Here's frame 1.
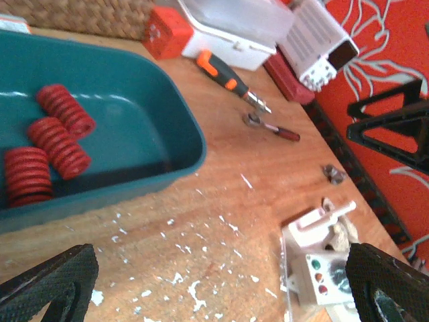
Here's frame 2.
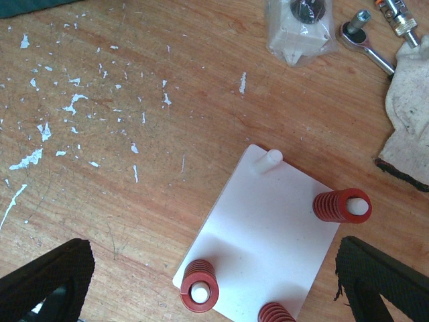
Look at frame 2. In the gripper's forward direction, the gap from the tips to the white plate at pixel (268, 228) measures 13.1 cm.
